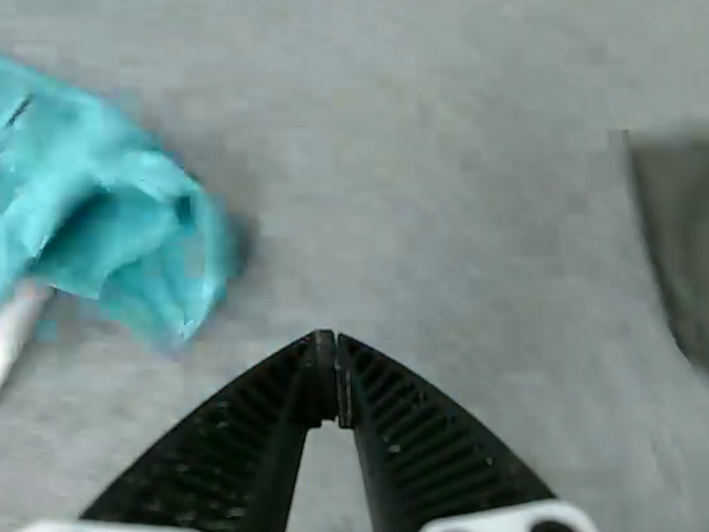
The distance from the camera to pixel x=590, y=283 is 34.0 cm.
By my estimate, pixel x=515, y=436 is 32.3 cm from the camera.
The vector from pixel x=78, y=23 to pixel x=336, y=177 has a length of 17.4 cm.
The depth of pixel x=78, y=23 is 34.7 cm.
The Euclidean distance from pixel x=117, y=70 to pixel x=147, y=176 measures 9.1 cm.
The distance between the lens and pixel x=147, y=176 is 29.4 cm.
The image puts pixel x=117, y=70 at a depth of 34.3 cm.
